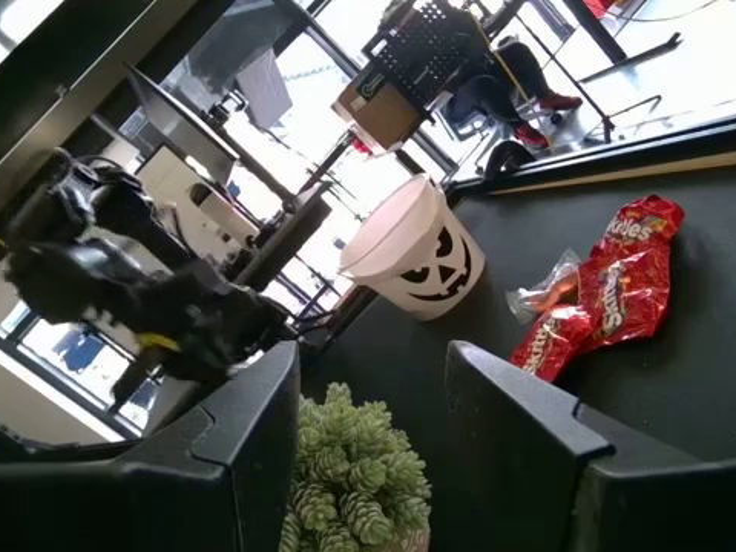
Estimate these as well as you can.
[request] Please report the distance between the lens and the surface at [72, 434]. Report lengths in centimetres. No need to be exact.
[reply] Depth: 318 centimetres.
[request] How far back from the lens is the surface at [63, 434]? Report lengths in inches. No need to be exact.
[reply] Close to 124 inches.
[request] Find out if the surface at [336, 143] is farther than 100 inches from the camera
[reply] yes
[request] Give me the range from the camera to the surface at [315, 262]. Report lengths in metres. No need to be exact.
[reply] 1.33 metres.
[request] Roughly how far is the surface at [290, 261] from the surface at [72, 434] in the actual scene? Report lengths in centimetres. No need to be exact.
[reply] roughly 285 centimetres
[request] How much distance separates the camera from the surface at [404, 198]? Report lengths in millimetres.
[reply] 606 millimetres, roughly.
